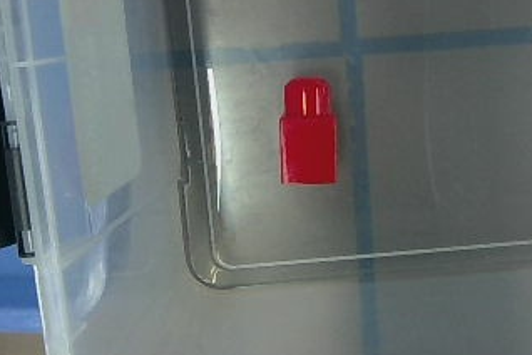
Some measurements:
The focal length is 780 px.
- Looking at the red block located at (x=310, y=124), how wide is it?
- 0.030 m
